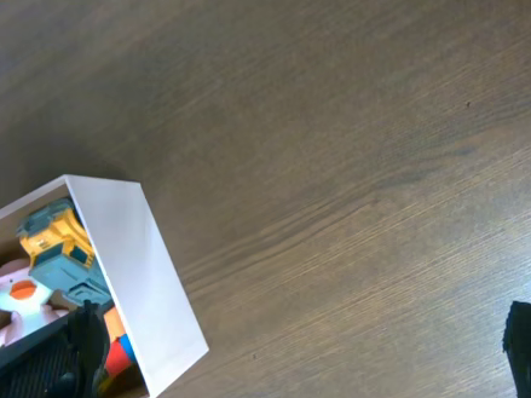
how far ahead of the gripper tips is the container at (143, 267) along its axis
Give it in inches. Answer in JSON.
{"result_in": 8.3}

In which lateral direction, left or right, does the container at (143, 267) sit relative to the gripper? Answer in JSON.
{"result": "left"}

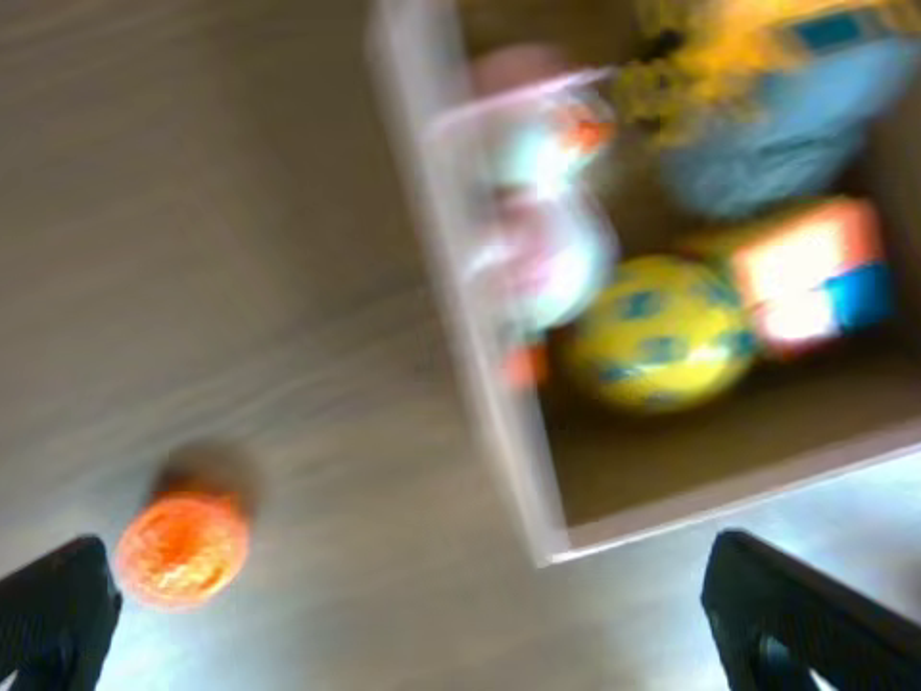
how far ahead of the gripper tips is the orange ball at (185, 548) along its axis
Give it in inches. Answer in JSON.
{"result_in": 5.5}

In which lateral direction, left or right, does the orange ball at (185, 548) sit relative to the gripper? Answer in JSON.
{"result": "left"}

